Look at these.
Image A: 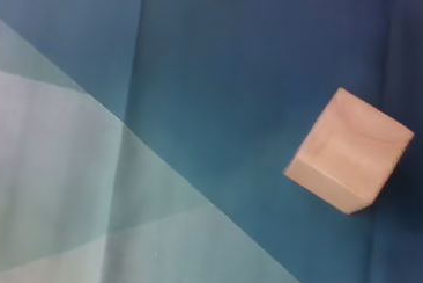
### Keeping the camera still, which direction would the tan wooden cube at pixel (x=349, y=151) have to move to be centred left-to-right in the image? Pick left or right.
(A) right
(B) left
(B)

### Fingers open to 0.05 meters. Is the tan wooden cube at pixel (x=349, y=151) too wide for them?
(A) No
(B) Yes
(B)

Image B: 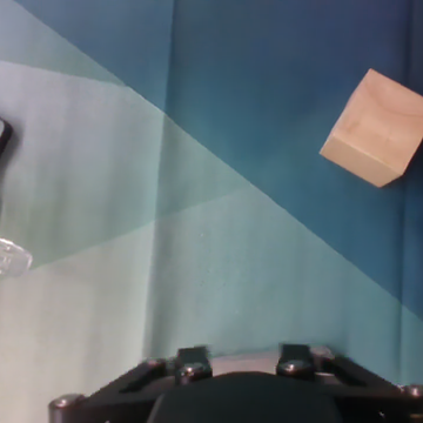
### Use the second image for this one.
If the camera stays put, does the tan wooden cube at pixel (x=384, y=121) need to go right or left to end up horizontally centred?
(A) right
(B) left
(B)

